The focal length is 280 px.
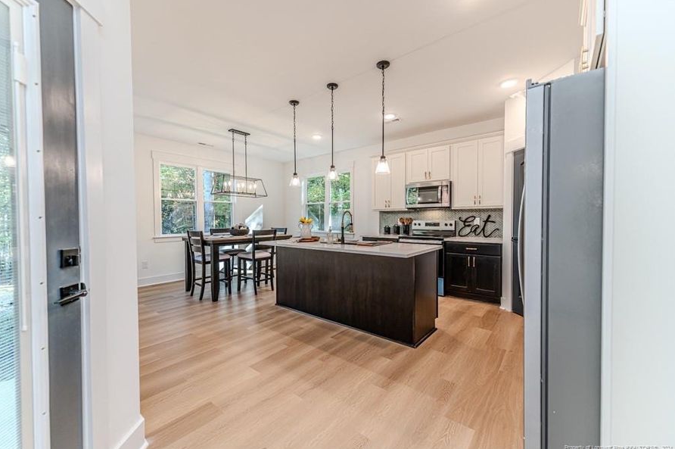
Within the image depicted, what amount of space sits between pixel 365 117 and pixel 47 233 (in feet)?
12.9

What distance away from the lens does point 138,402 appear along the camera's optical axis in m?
1.41

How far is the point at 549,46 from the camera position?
2436mm

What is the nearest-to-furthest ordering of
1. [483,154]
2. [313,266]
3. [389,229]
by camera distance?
1. [313,266]
2. [483,154]
3. [389,229]

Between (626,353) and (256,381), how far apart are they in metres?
2.05

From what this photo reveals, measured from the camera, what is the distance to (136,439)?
137cm

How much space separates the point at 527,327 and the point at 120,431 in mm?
1852

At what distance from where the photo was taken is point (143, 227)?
4.89 m

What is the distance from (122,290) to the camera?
133cm

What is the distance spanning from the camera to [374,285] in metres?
2.76

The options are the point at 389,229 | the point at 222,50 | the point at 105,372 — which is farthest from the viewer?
the point at 389,229

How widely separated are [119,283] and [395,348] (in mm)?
2168

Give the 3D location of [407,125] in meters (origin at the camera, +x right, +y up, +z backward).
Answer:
(1.15, 1.64, -4.55)

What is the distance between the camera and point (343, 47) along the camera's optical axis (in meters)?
2.44

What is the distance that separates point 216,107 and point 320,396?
3.68 metres

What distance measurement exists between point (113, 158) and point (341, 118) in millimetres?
3415

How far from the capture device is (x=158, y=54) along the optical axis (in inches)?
99.9

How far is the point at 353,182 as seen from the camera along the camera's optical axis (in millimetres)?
5967

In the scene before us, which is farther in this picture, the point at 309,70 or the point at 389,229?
the point at 389,229

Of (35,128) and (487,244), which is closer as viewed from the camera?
(35,128)

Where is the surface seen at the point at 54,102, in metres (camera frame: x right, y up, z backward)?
(-1.00, 0.43, -0.97)

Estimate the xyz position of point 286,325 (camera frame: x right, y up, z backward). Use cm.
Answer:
(-57, -114, -308)

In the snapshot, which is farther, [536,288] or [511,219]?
[511,219]
